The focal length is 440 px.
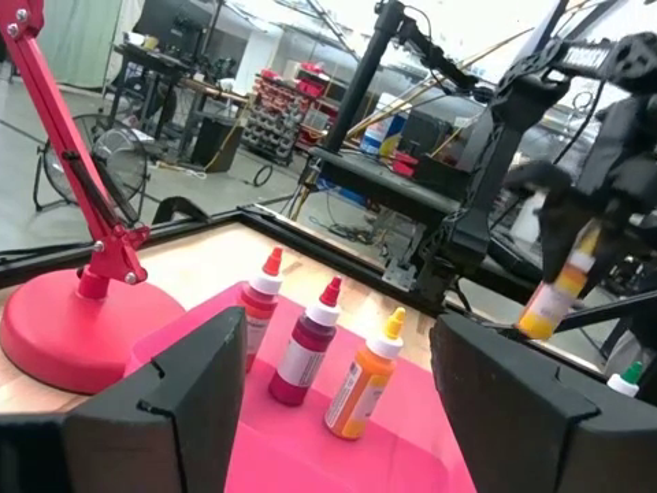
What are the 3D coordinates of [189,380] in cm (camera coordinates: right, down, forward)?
(-2.2, 2.1, 6.7)

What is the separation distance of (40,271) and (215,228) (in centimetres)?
36.9

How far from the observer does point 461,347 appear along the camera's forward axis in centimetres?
9.1

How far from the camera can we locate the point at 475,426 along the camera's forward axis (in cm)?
8.6

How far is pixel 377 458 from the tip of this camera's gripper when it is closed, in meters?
0.32

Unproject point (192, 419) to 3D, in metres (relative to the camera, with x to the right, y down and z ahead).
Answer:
(-0.020, 0.026, 0.064)

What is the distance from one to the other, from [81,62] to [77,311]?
4423mm

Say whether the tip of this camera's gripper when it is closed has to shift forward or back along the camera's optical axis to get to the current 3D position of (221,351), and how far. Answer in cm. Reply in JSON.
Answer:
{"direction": "back", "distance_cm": 3.0}

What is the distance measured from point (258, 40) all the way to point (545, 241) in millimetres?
4362

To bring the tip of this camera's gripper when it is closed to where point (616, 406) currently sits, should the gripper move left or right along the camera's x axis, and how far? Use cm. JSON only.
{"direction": "right", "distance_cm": 3.7}

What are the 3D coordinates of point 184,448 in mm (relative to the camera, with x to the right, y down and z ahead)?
(-21, 29, 62)

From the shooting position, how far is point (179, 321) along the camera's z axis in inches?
12.59

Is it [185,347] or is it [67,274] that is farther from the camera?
[67,274]

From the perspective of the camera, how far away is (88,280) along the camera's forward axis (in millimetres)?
371

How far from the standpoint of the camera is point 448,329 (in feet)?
0.32

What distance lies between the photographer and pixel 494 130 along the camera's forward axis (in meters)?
0.73

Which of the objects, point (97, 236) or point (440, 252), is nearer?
point (97, 236)

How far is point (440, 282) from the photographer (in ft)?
2.47

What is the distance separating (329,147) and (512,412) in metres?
1.05

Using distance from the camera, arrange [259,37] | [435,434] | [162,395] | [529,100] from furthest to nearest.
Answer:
[259,37]
[529,100]
[435,434]
[162,395]

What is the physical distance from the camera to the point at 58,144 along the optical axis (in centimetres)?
34.2

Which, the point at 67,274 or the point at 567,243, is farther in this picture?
the point at 567,243

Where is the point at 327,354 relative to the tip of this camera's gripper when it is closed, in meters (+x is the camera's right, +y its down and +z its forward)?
(-0.005, 0.083, 0.318)

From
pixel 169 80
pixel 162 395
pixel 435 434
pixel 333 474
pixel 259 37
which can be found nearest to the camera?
pixel 162 395

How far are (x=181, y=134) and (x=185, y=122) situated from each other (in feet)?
0.36

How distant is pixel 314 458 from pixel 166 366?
320 millimetres

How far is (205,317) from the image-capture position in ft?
1.17
